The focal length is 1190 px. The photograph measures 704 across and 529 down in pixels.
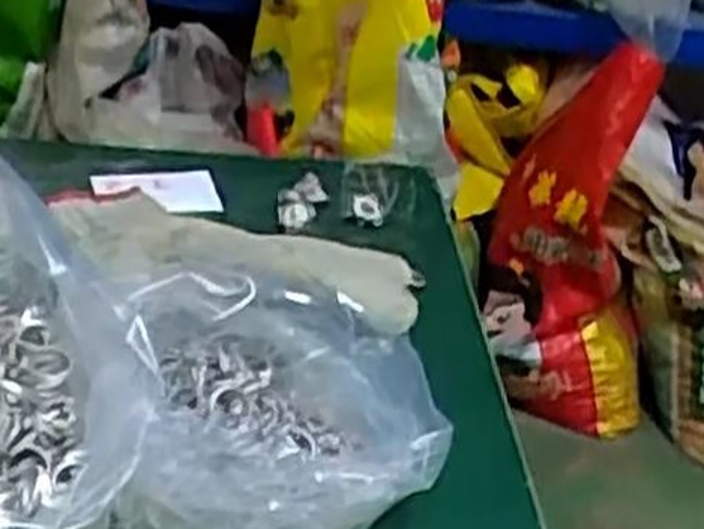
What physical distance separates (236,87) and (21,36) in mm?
333

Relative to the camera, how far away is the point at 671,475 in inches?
72.58

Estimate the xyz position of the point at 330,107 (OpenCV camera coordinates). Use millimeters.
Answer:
(-30, -223, 1682)

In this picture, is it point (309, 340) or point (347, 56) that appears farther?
point (347, 56)

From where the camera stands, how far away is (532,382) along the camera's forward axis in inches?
72.40

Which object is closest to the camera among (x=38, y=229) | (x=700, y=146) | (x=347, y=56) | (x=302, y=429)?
(x=38, y=229)

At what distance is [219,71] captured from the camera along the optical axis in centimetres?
179.7

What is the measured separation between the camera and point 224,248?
0.622 m

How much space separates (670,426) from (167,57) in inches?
38.86

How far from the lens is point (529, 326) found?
182.4 centimetres

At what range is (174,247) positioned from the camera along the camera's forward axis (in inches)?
24.07

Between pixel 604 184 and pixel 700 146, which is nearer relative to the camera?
pixel 604 184

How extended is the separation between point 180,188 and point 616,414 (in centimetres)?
127.3

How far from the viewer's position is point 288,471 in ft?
1.550

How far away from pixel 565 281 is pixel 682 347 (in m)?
0.233

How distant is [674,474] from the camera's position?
1844 millimetres

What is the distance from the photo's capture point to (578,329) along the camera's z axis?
185.4 cm

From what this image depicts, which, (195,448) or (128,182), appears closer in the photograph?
(195,448)

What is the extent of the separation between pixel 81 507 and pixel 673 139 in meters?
1.793

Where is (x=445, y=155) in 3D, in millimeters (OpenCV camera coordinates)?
(127, -148, 1620)

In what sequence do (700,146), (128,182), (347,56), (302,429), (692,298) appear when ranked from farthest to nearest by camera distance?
1. (700,146)
2. (692,298)
3. (347,56)
4. (128,182)
5. (302,429)

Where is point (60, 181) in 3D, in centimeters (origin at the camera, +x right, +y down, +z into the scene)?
(-19.6, -5.6, 79.1)

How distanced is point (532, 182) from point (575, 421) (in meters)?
0.388
